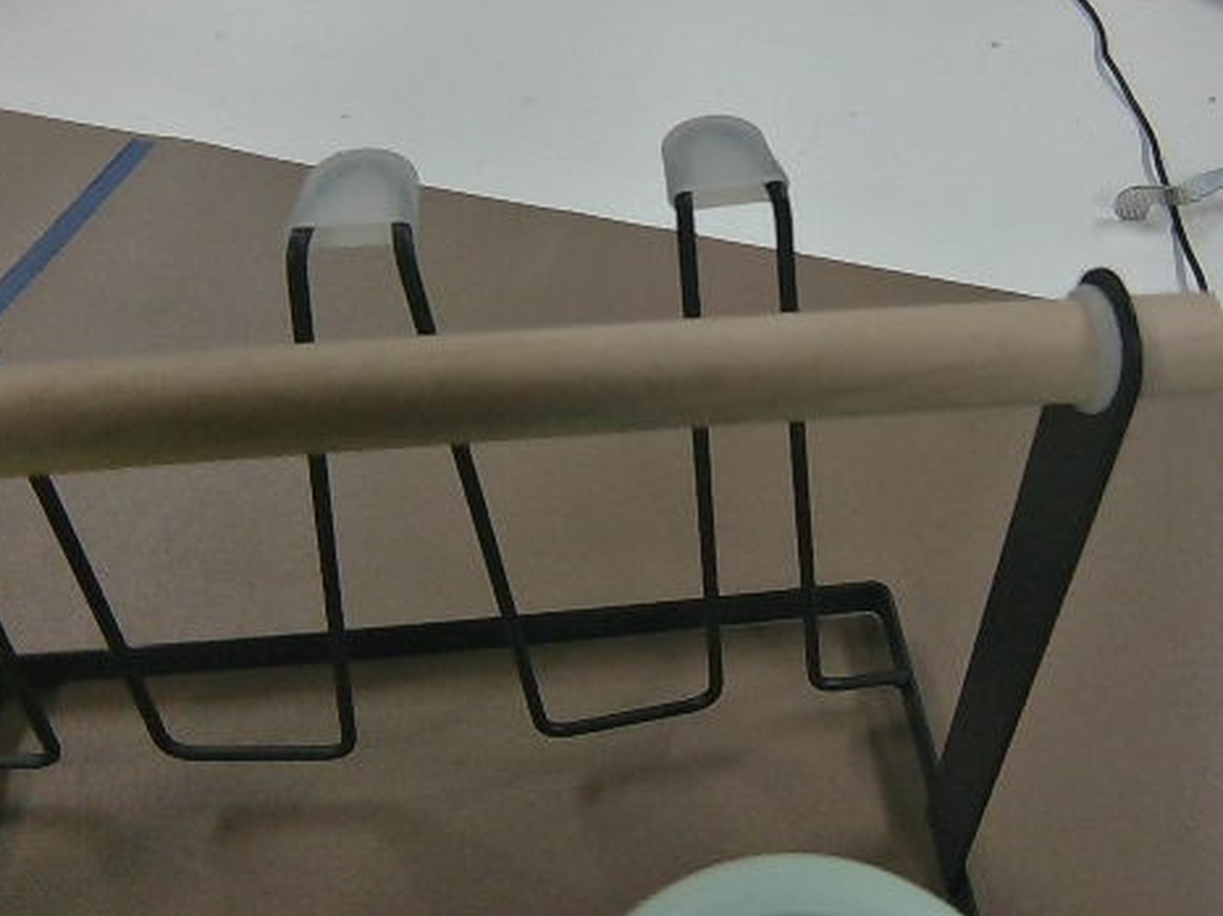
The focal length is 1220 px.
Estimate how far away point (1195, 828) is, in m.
0.291
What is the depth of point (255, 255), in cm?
42.2
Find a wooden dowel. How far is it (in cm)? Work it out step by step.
Pixel: (552, 381)
Edge pixels: (483, 334), (490, 439)
Apparent span = sqrt((490 - 483)**2 + (439 - 334)**2) = 105 px
Actual span ~ 1.3 cm
Depth = focal length * actual span / apparent span = 1220 * 1.3 / 105 = 15.1 cm
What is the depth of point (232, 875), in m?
0.277
